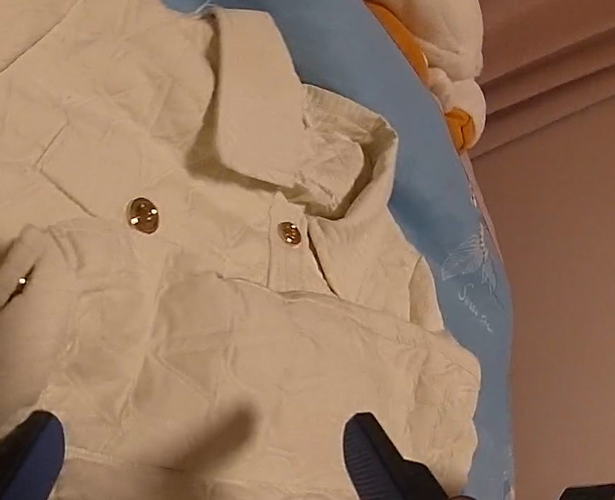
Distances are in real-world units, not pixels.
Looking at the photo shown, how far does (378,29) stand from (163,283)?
12.65 inches

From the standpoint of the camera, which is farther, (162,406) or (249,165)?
(249,165)

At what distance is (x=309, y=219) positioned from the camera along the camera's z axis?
262mm

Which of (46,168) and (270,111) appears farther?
(270,111)

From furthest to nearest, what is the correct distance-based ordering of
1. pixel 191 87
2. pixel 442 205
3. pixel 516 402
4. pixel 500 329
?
pixel 516 402 → pixel 500 329 → pixel 442 205 → pixel 191 87

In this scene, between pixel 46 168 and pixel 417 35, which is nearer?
pixel 46 168

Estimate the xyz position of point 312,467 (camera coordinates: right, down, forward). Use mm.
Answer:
(5, 92, 172)

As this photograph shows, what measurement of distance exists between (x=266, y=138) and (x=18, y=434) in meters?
0.176

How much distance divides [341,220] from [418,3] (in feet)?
1.338

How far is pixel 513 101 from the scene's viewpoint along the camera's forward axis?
5.041 ft

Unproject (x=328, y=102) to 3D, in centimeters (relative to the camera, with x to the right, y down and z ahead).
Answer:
(1.9, -10.9, 31.6)

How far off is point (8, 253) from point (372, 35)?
335 millimetres

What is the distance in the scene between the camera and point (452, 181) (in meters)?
0.488

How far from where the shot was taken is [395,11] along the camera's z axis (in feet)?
1.668

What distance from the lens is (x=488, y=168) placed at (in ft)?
5.455

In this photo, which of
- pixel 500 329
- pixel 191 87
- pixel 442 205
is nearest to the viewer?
pixel 191 87

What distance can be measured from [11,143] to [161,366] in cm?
8.4

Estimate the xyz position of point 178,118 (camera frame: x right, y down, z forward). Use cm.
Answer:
(-5.3, -5.8, 17.8)

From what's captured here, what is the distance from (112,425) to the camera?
106mm

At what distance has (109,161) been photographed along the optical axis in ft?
0.461

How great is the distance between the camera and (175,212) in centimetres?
16.5

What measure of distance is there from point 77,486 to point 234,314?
0.087 m

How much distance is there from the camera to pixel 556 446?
3.751 ft
